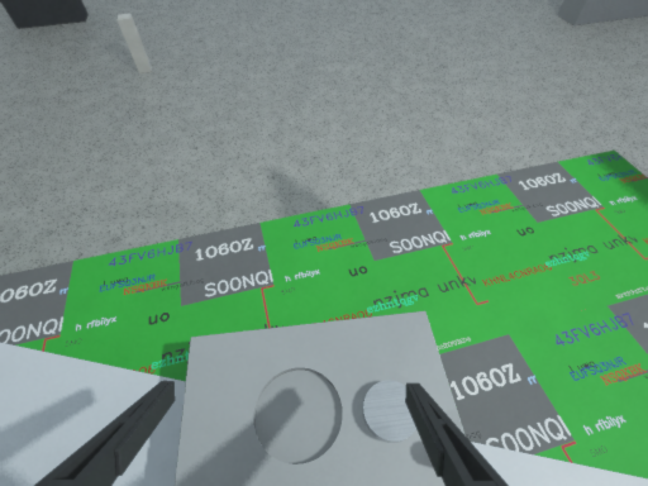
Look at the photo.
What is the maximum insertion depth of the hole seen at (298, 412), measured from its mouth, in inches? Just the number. 0.2
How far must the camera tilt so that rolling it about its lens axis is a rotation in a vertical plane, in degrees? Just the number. 53
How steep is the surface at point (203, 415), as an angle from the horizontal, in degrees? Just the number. 0
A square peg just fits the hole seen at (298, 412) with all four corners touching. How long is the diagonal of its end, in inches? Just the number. 1.9
